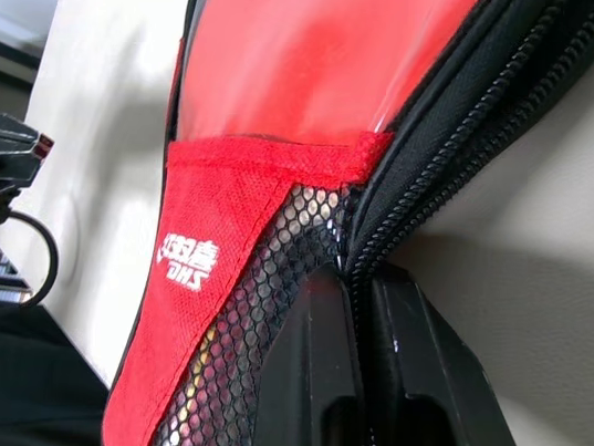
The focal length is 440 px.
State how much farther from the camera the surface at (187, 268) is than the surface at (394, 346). The surface at (187, 268) sits deeper in the scene than the surface at (394, 346), by 64 mm.
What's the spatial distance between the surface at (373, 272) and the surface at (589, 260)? Going straight from the surface at (373, 272) to the surface at (589, 260) covers 42 mm.
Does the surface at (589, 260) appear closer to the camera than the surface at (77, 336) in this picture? yes
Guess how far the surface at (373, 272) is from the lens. From the lens, the surface at (373, 272) is about 80 mm away.
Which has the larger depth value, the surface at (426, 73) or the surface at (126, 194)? Of the pair the surface at (426, 73) and the surface at (126, 194), the one farther out is the surface at (126, 194).
